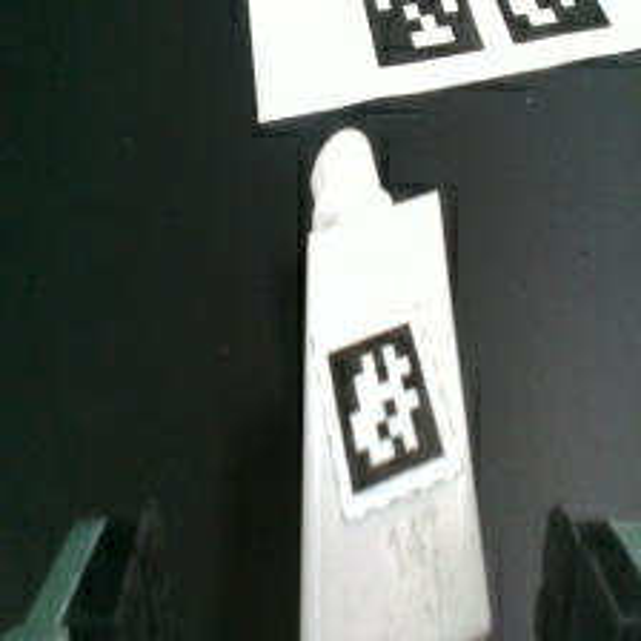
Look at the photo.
(1) How much distance separates the camera from pixel (87,450)?
[a] 13 centimetres [b] 6 centimetres [c] 29 centimetres [d] 3 centimetres
Solution: a
(2) How much distance separates the camera from pixel (350,404)?
[a] 2 centimetres [b] 4 centimetres [c] 1 centimetre [d] 10 centimetres
Solution: d
(3) How much distance separates the camera from pixel (507,539)?
[a] 9 centimetres [b] 6 centimetres [c] 12 centimetres
Solution: c
(4) How much distance separates the camera from pixel (522,585)?
[a] 12 centimetres [b] 17 centimetres
Solution: a
